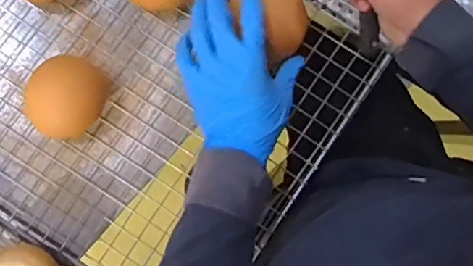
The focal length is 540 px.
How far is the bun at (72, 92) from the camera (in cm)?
55.7
